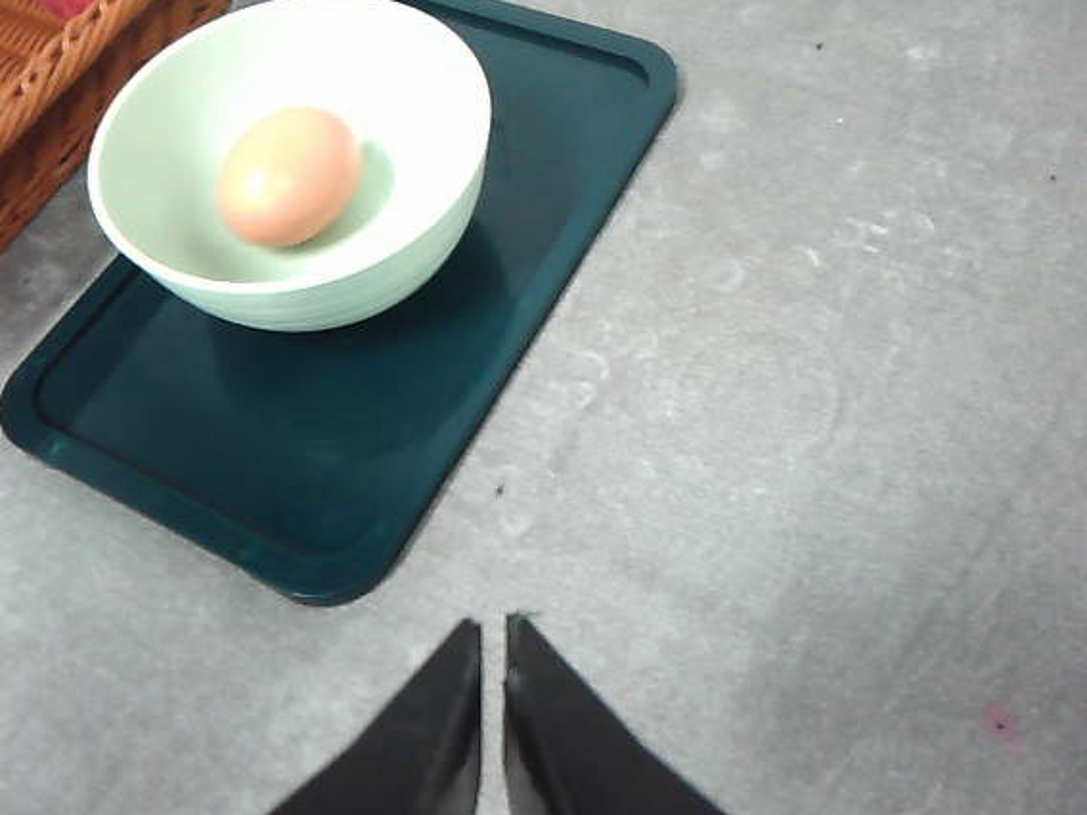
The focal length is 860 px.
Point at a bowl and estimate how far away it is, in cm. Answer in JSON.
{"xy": [374, 62], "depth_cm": 32.4}
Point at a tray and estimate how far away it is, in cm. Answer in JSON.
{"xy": [297, 454], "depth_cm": 29.6}
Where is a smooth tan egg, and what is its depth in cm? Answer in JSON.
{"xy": [289, 176], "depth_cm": 30.0}
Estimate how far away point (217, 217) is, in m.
0.320
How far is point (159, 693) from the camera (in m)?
0.267
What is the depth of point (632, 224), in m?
0.332
